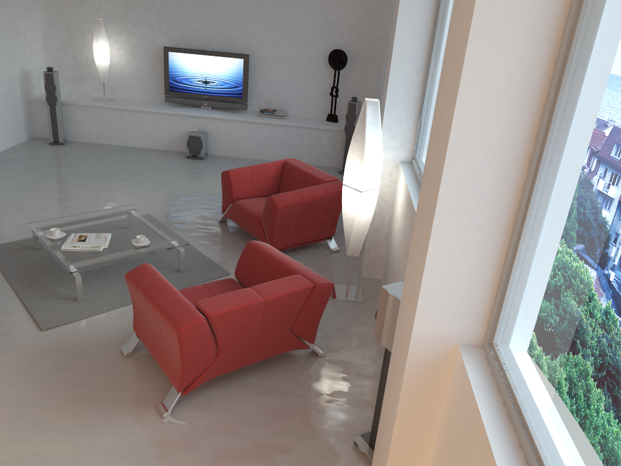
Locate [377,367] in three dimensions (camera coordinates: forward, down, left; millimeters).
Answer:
(4022, 1005, -501)

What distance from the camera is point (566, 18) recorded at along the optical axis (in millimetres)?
1752

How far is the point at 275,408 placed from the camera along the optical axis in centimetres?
353

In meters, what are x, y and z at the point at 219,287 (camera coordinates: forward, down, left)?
(4.12, 0.42, 0.70)

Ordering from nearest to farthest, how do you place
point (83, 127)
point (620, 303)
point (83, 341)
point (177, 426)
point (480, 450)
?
point (620, 303) < point (480, 450) < point (177, 426) < point (83, 341) < point (83, 127)

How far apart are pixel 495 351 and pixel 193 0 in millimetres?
7926

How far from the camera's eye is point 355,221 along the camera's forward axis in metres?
4.57

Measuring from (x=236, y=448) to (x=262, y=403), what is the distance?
412 mm

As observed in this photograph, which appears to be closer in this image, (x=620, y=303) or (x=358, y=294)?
(x=620, y=303)

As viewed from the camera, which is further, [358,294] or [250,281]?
[358,294]

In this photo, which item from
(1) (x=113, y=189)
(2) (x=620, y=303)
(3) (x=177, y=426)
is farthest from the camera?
(1) (x=113, y=189)

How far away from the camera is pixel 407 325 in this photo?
2.40 meters

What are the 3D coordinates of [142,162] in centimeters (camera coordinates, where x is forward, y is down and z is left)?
(806, -105, 252)

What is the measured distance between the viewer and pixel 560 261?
1.68 metres

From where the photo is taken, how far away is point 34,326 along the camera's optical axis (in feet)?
13.5

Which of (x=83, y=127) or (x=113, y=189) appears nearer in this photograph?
(x=113, y=189)

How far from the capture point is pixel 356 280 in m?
5.25

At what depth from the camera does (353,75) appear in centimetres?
872

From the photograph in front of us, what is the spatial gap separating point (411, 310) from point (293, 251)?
3.45 metres

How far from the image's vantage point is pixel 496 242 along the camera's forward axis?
2080 millimetres

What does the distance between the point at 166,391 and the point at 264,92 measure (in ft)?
20.7

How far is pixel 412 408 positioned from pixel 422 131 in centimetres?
271

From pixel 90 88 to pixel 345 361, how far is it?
7259mm
